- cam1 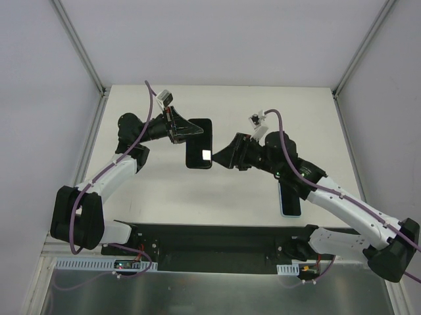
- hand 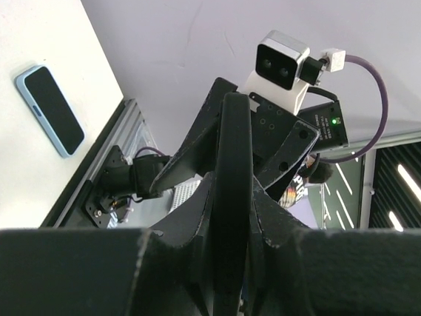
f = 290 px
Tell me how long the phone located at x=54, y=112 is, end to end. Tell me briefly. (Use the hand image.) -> Looks like 14.8 cm.
